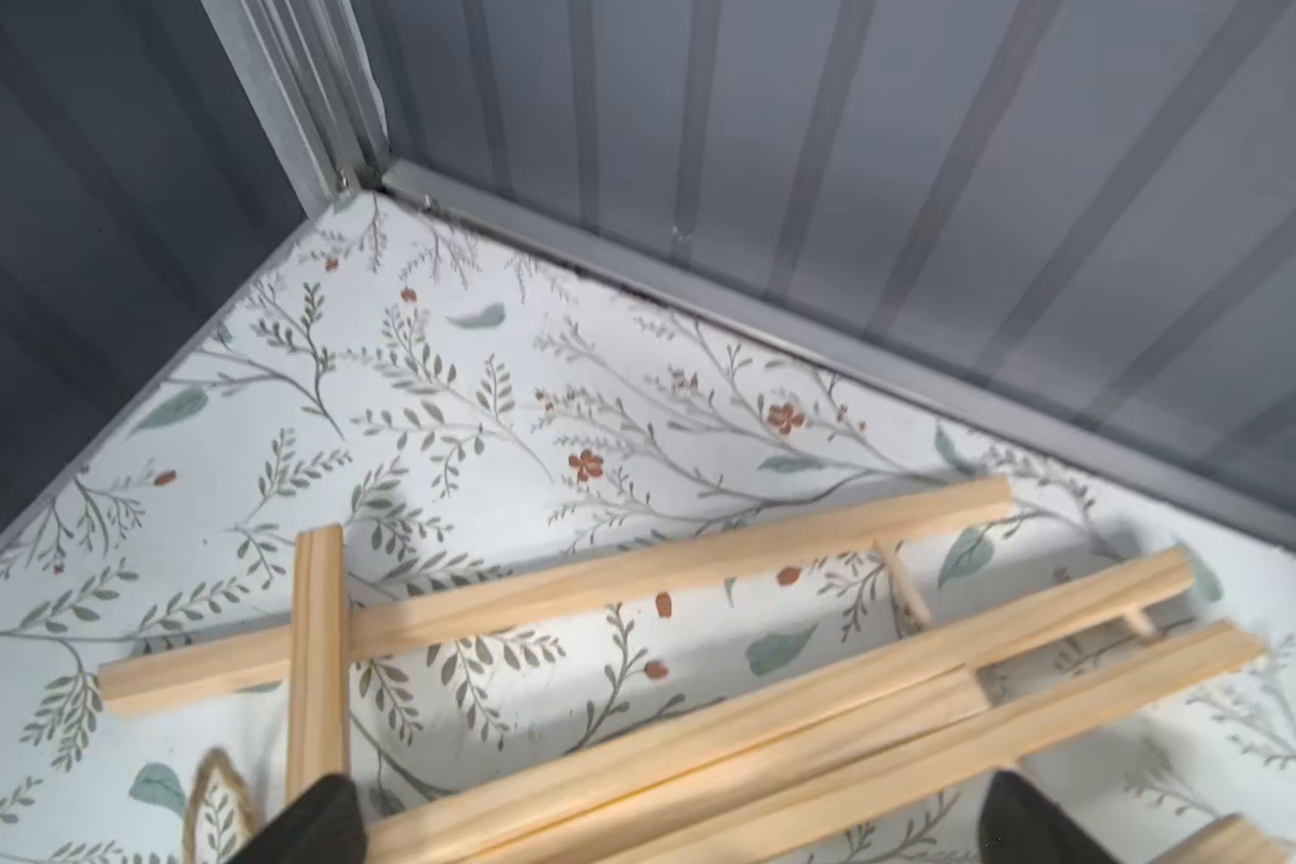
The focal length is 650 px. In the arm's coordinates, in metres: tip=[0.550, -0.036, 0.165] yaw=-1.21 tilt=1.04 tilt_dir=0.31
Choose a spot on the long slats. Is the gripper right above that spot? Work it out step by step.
Long slats: at (670, 761)
Spot straight below the gripper: (638, 843)
Offset right in the image ≈ 0.010 m
Offset up in the image ≈ 0.022 m
Image right, in the arm's axes = (cos(yaw), sin(yaw)) = (cos(-1.21), sin(-1.21)) = (0.353, -0.936)
Image up, in the arm's axes = (-sin(yaw), cos(yaw)) = (0.936, 0.353)
Move = offset right × image right + offset up × image up = 0.010 × (0.353, -0.936) + 0.022 × (0.936, 0.353) = (0.024, -0.002) m
Goal = tip + move = (0.550, -0.036) + (0.024, -0.002) = (0.574, -0.038) m
Length of the move = √(0.024² + (-0.002)²) = 0.024 m
Lined up (within 0.02 m)? 0.024 ≥ 0.02, so no
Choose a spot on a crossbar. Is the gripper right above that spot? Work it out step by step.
Crossbar: at (317, 663)
Spot straight below the gripper: (638, 843)
Offset right in the image ≈ -0.099 m
Offset up in the image ≈ 0.045 m
Image right, in the arm's axes = (cos(yaw), sin(yaw)) = (cos(-1.21), sin(-1.21)) = (0.353, -0.936)
Image up, in the arm's axes = (-sin(yaw), cos(yaw)) = (0.936, 0.353)
Move = offset right × image right + offset up × image up = -0.099 × (0.353, -0.936) + 0.045 × (0.936, 0.353) = (0.007, 0.109) m
Goal = tip + move = (0.550, -0.036) + (0.007, 0.109) = (0.557, 0.073) m
Length of the move = √(0.007² + 0.109²) = 0.109 m
Lined up (within 0.02 m)? 0.109 ≥ 0.02, so no
